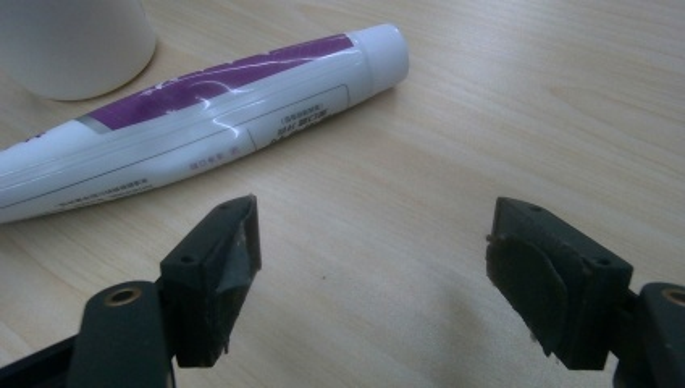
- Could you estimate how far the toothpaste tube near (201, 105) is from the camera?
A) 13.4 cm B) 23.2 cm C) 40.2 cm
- A
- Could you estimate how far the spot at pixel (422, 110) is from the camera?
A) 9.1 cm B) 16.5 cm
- B
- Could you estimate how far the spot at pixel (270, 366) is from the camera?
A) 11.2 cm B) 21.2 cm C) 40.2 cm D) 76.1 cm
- A
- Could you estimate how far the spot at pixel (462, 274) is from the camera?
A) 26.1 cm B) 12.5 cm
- B
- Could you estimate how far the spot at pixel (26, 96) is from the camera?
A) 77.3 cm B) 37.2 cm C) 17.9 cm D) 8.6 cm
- C
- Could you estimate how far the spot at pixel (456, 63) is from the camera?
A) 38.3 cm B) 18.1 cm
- B
